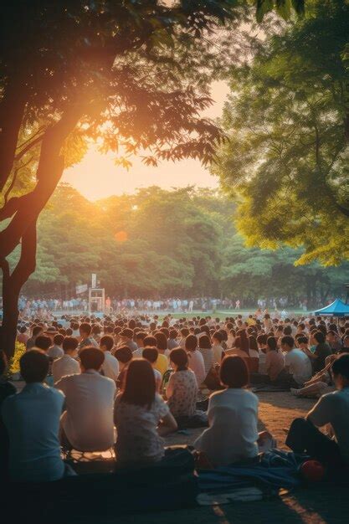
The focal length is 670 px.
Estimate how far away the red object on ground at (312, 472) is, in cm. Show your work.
Edge pixels: (300, 470), (324, 470)
Actual size ~ 23.6 cm
Size in the image = 324 - 300 = 24 px
Depth = focal length * actual size / size in the image = 670 * 23.6 / 24 = 658.8 cm
